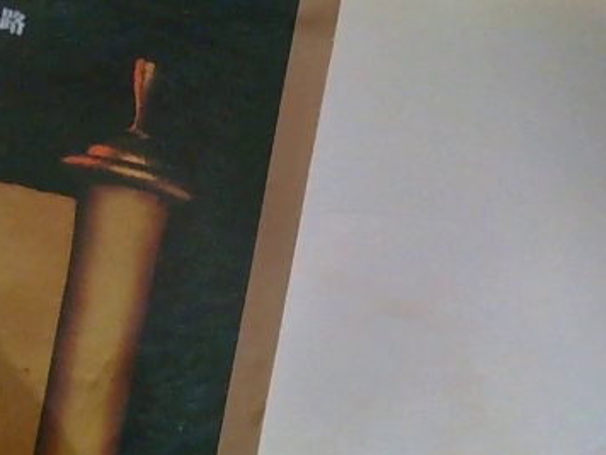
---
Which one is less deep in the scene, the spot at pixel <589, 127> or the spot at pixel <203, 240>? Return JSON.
{"estimate": "spot at pixel <203, 240>"}

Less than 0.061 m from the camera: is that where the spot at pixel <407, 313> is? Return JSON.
{"estimate": false}

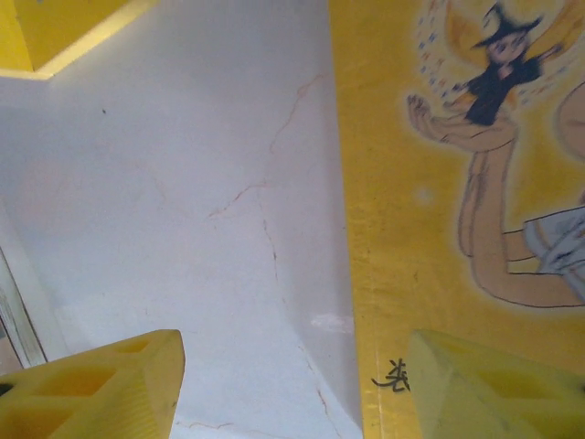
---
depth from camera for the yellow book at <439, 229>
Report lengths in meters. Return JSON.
{"estimate_m": 0.116}

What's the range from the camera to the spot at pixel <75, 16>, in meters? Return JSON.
{"estimate_m": 0.198}

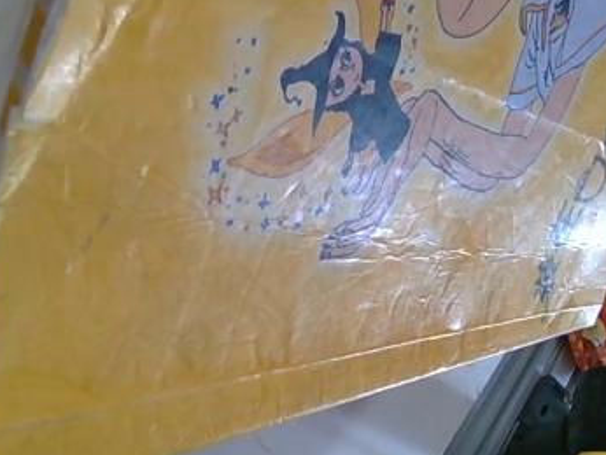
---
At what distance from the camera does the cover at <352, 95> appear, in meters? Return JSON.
{"estimate_m": 0.090}

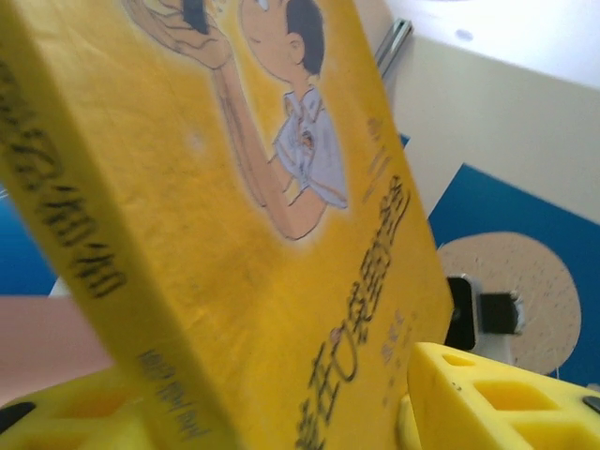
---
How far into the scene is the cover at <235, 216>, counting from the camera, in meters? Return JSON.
{"estimate_m": 0.070}

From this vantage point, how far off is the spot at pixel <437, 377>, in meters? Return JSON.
{"estimate_m": 0.075}

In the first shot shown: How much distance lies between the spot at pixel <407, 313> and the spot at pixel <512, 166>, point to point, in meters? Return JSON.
{"estimate_m": 0.040}

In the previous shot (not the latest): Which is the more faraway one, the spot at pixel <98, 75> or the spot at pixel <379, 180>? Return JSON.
{"estimate": "spot at pixel <379, 180>"}

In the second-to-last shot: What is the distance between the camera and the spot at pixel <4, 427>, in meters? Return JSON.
{"estimate_m": 0.069}

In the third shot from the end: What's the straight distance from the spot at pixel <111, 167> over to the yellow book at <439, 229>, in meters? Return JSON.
{"estimate_m": 0.203}

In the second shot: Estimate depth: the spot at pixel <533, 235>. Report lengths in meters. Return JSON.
{"estimate_m": 0.101}

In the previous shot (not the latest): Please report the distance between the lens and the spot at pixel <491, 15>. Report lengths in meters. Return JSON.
{"estimate_m": 0.104}

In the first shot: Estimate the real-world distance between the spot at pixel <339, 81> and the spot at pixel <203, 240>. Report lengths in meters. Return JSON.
{"estimate_m": 0.045}

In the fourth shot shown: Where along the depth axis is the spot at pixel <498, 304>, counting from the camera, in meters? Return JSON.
{"estimate_m": 0.197}

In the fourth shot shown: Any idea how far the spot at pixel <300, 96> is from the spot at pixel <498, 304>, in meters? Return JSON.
{"estimate_m": 0.165}

